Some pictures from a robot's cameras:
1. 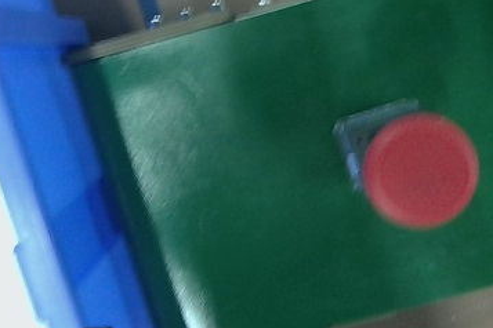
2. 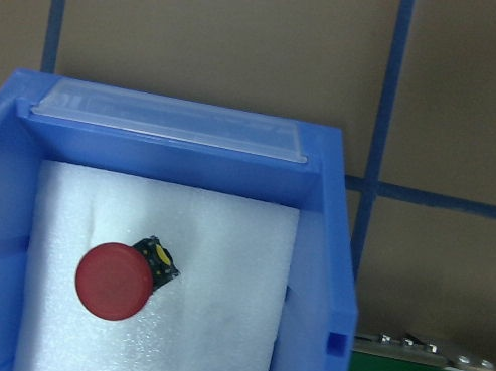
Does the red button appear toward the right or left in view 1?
right
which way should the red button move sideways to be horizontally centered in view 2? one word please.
right
